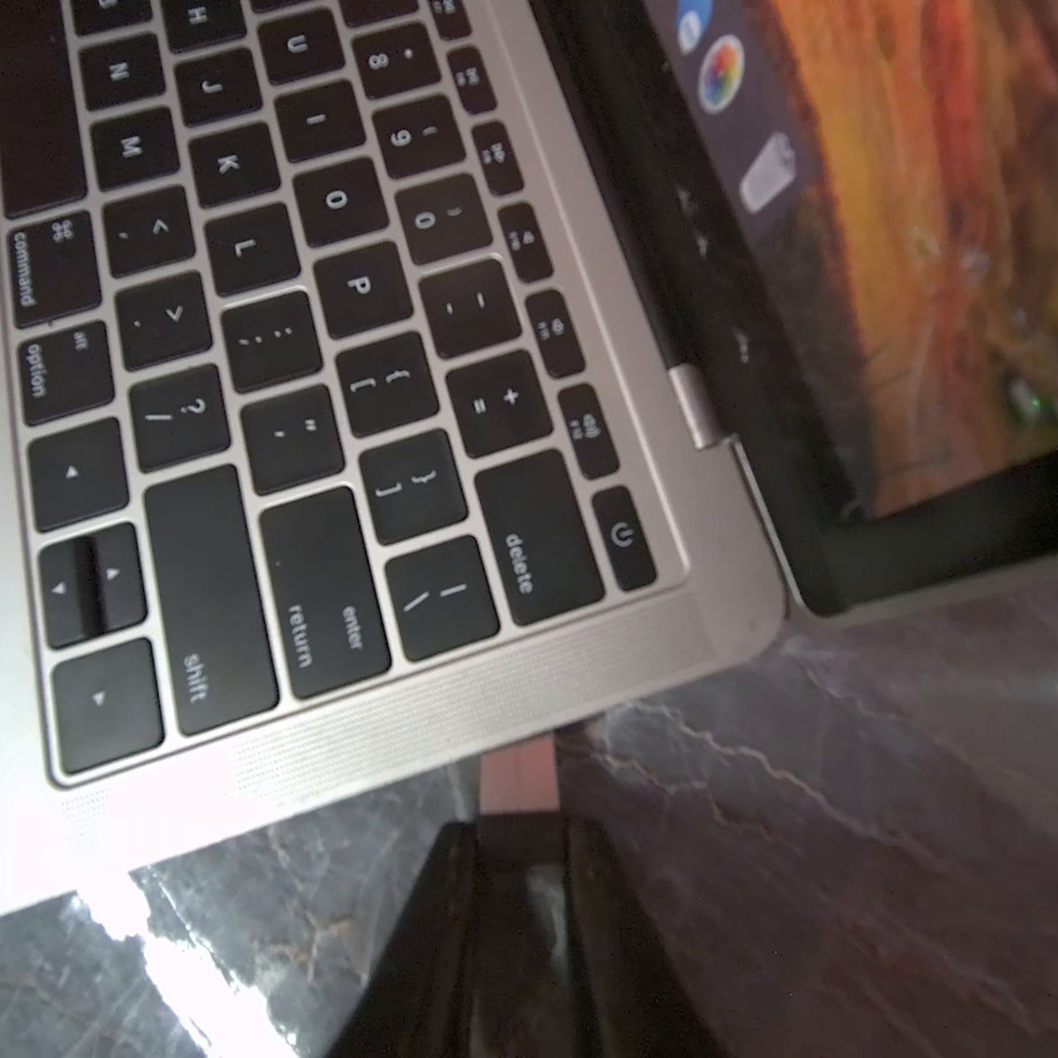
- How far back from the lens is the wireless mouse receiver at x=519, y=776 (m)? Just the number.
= 0.09
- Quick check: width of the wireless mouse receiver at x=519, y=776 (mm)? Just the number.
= 12
